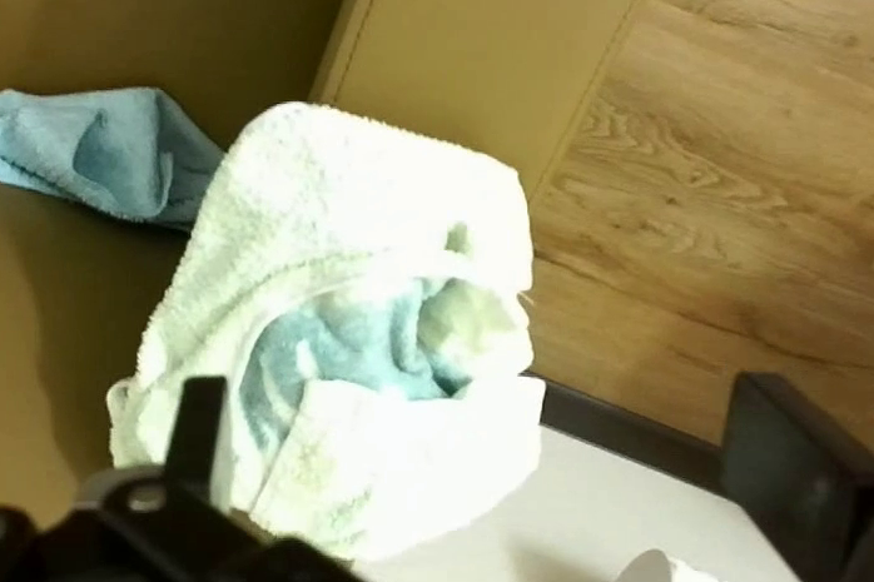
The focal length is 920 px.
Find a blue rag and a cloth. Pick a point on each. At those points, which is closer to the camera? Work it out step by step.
Blue rag: at (82, 153), depth ≈ 61.1 cm
Cloth: at (357, 170), depth ≈ 32.7 cm
Compare the depths: 32.7 < 61.1
Closer to the camera: cloth
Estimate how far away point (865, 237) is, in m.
1.096
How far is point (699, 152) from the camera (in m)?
1.082
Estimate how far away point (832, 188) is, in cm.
107.8
